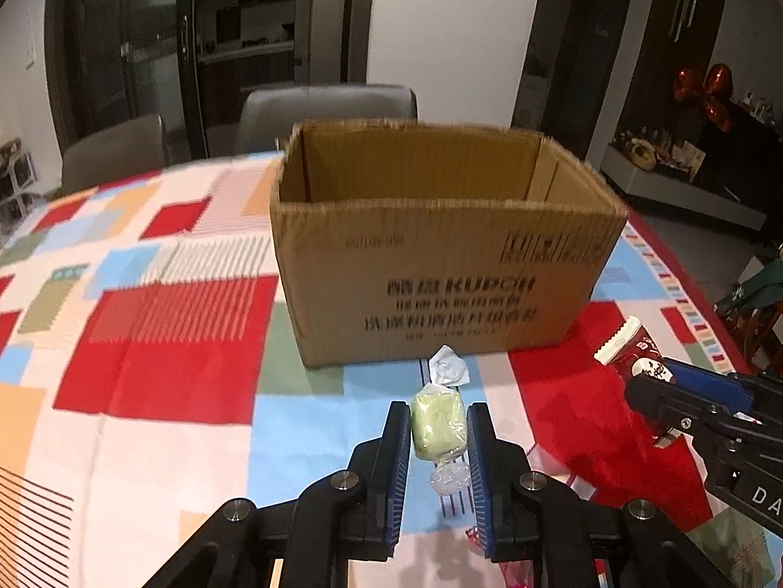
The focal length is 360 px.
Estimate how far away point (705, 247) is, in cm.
217.4
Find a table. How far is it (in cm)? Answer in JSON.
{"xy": [168, 345], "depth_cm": 27.4}
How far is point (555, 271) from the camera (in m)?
0.244
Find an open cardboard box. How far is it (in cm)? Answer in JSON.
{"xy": [437, 253], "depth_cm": 21.2}
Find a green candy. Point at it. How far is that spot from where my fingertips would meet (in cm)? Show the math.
Where the fingertips would meet: pixel (437, 416), depth ≈ 13.1 cm
Green candy: pixel (439, 427), depth ≈ 11.4 cm
Forward = object depth − fingertip depth = 11.4 − 13.1 = -1.7 cm
Right of the fingertips ≈ 0.1 cm
Down from the fingertips ≈ -0.1 cm
Total distance = √(forward² + right² + down²) = √((-1.7)² + 0.1² + (-0.1)²) = 1.7 cm
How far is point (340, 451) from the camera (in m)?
0.240
